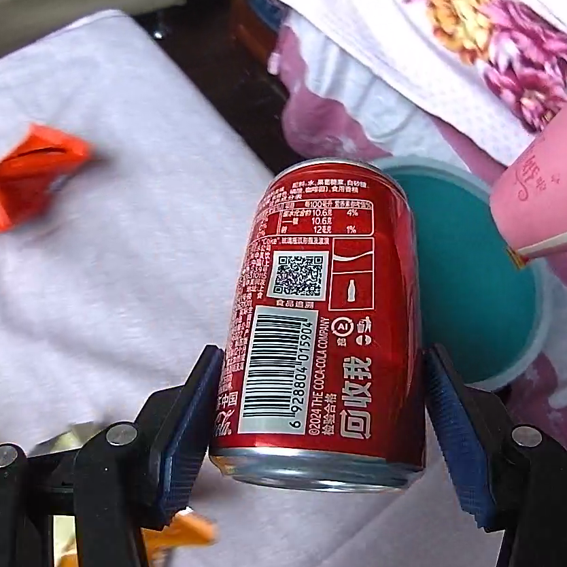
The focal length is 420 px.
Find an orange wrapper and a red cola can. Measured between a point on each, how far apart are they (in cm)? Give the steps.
Orange wrapper: at (21, 177), depth ≈ 20.3 cm
Red cola can: at (327, 327), depth ≈ 9.5 cm
Offset in the image plane ≈ 19.4 cm
Depth offset = 20.3 - 9.5 = 10.8 cm
Distance = sqrt(offset in the image plane^2 + depth offset^2) = sqrt(19.4^2 + 10.8^2) = 22.2 cm
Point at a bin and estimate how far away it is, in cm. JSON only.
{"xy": [476, 286], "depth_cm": 45.9}
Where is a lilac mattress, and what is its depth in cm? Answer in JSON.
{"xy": [75, 286], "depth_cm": 21.4}
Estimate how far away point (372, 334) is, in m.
0.10
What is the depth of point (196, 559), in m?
0.16
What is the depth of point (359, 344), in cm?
9.3
